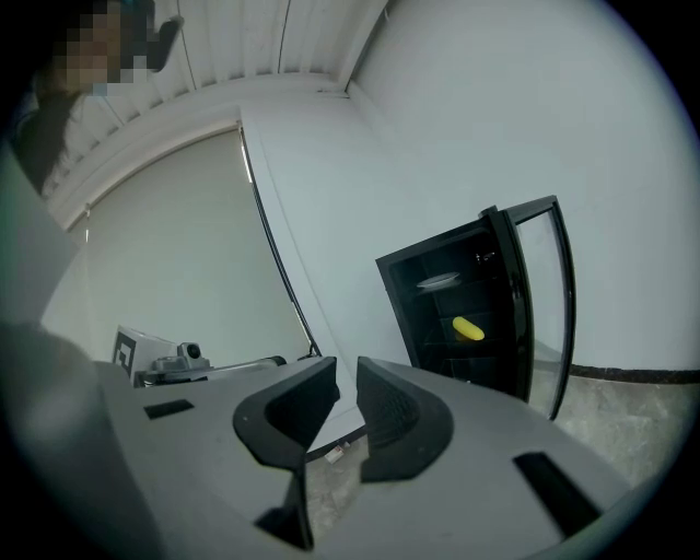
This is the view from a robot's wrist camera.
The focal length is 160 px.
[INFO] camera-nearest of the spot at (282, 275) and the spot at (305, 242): the spot at (305, 242)
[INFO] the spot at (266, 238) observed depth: 1059 mm
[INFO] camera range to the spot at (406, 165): 1056 mm
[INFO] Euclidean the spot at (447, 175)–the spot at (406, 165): 334 mm
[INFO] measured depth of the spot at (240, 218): 1002 mm
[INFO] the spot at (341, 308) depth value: 928 mm
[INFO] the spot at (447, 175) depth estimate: 861 mm
